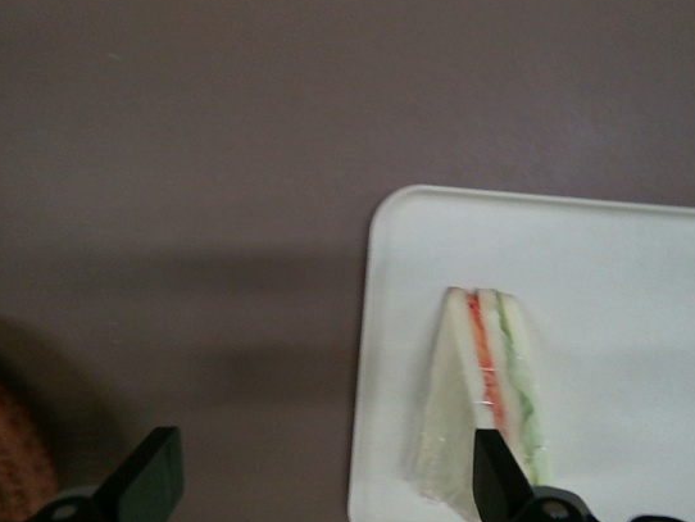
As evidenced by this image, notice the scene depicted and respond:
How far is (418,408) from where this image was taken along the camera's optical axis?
353 millimetres

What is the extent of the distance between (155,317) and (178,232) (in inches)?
2.51

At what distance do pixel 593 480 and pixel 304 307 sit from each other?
0.246 metres

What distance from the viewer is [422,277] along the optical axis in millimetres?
342

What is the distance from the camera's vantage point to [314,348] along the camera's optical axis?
14.01 inches

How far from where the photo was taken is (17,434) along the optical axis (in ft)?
1.046

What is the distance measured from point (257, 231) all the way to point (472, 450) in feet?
0.674

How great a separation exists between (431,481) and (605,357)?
152 mm

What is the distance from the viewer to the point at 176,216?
1.154 ft

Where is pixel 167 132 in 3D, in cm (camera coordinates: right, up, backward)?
(-12.2, 8.7, -34.6)

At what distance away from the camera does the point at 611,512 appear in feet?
1.159

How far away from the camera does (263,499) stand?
372 mm

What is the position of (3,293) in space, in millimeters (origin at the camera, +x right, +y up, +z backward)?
(-247, -23, -366)

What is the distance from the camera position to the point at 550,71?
325mm

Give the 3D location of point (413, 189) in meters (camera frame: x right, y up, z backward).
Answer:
(0.044, 0.048, -0.332)

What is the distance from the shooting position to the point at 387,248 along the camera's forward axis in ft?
1.118

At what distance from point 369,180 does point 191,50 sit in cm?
14.7

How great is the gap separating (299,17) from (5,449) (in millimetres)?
332
